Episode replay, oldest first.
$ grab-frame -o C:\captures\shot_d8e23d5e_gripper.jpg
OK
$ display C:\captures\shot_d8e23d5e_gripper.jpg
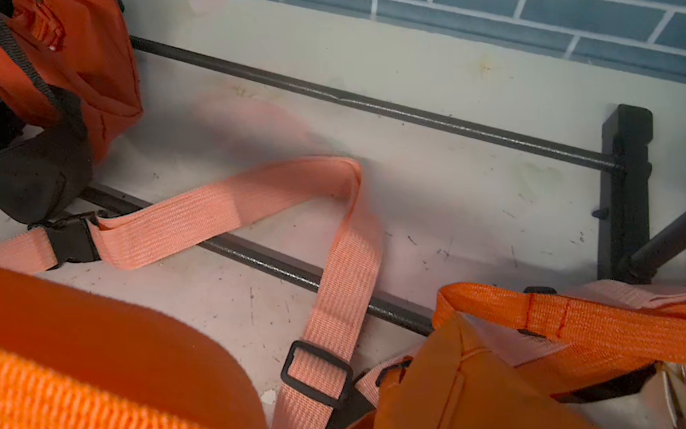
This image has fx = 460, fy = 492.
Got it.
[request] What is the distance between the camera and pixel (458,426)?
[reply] The range from the camera to pixel (458,426) is 21.4 centimetres.
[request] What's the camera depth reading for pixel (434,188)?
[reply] In camera coordinates, pixel (434,188) has a depth of 42.9 centimetres.
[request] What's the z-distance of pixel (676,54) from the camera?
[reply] Judging by eye, pixel (676,54) is 51.0 centimetres from the camera.
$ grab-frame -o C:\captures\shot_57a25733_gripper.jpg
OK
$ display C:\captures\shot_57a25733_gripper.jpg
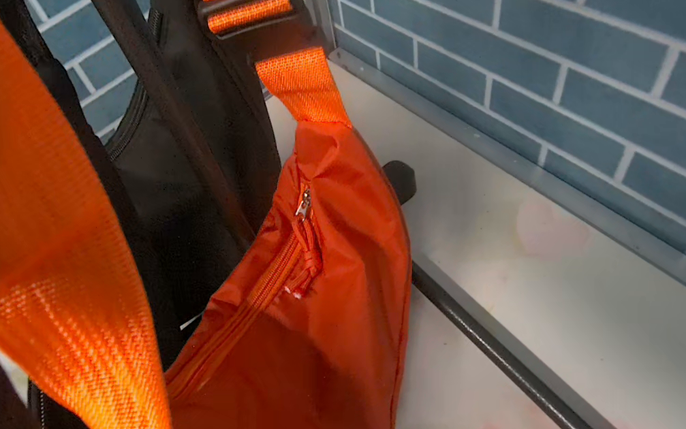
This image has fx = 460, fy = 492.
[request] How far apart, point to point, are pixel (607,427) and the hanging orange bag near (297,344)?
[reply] Straight-line distance, pixel (607,427) to the hanging orange bag near (297,344): 19.5 centimetres.
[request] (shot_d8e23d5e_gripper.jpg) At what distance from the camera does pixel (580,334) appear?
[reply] From the lens, pixel (580,334) is about 31.2 centimetres away.
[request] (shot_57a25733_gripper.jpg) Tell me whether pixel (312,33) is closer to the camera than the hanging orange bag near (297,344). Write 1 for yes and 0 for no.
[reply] 1
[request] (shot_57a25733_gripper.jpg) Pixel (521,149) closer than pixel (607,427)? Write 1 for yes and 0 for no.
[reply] 0
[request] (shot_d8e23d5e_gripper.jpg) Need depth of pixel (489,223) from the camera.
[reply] In camera coordinates, pixel (489,223) has a depth of 41.4 centimetres.
